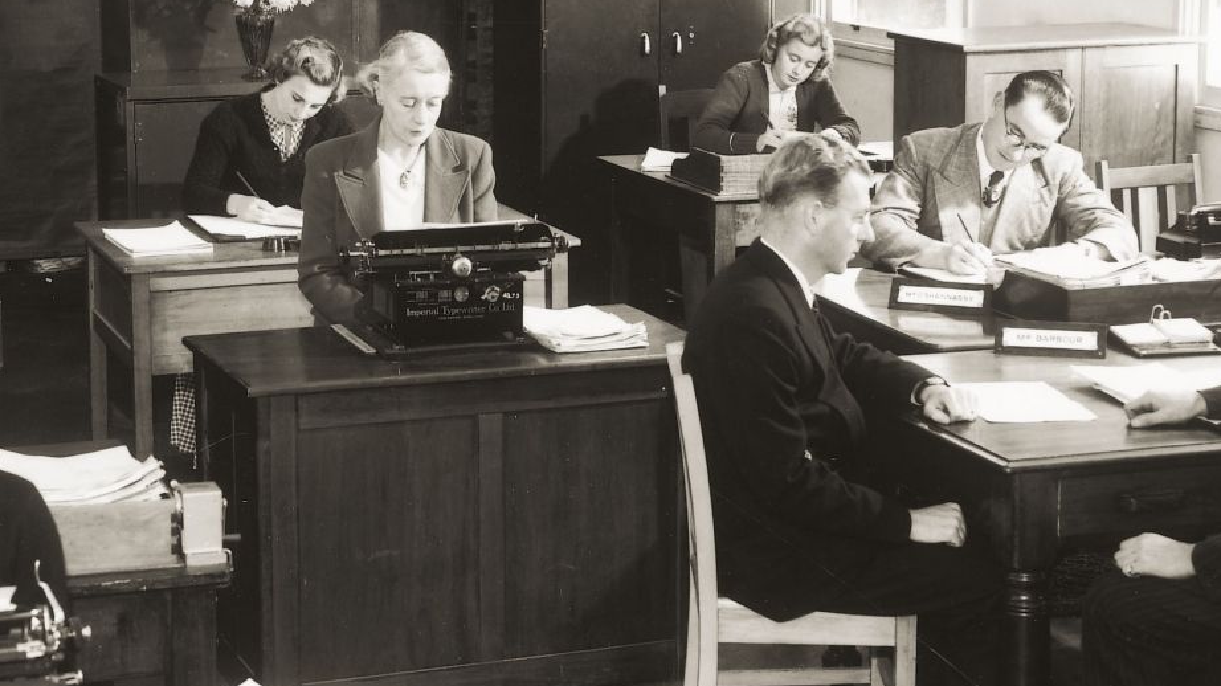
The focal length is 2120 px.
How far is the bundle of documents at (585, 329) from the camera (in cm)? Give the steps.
Opposite edges: (526, 332), (645, 327)
Real size: about 27.6 cm
Size in the image = sqrt((645 - 526)^2 + (332 - 327)^2) = 119 px
Depth = focal length * real size / size in the image = 2120 * 27.6 / 119 = 491.7 cm
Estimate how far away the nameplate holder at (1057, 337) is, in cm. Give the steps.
Opposite edges: (995, 336), (1106, 343)
Real size: about 25.0 cm
Size in the image = sqrt((1106 - 995)^2 + (343 - 336)^2) = 111 px
Depth = focal length * real size / size in the image = 2120 * 25.0 / 111 = 477.5 cm
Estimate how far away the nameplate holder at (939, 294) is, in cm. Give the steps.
Opposite edges: (889, 290), (988, 301)
Real size: about 23.5 cm
Size in the image = sqrt((988 - 889)^2 + (301 - 290)^2) = 100 px
Depth = focal length * real size / size in the image = 2120 * 23.5 / 100 = 498.2 cm
